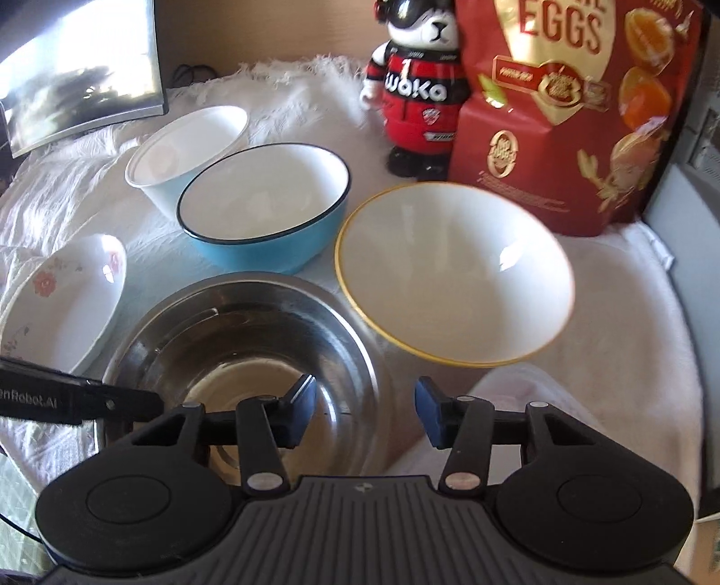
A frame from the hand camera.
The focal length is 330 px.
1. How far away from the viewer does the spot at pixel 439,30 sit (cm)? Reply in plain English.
Estimated at 20.1 cm.
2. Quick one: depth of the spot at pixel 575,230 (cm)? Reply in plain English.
About 30.9 cm from the camera.
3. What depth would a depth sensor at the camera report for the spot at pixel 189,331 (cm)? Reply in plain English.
That's 20.3 cm.
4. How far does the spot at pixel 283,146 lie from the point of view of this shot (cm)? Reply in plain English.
That's 28.0 cm.
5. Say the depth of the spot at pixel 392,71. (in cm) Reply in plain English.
I'd say 26.5 cm.
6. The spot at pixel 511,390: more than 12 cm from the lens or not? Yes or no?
yes
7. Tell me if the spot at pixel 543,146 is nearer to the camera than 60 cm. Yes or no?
yes
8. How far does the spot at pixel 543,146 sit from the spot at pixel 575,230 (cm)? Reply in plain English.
Around 11.9 cm, point to point.
